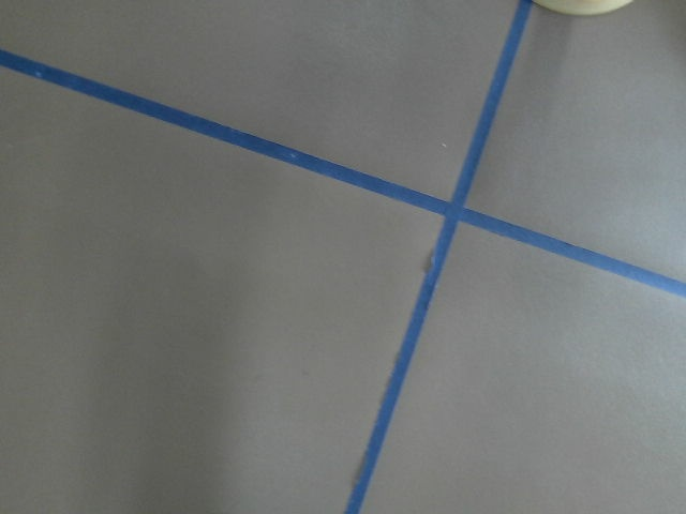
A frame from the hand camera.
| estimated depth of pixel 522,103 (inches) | 13.8 |
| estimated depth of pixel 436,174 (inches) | 13.6 |
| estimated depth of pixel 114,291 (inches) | 12.8 |
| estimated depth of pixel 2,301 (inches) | 12.5 |
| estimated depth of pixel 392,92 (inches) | 13.4 |
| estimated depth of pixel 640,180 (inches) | 14.3 |
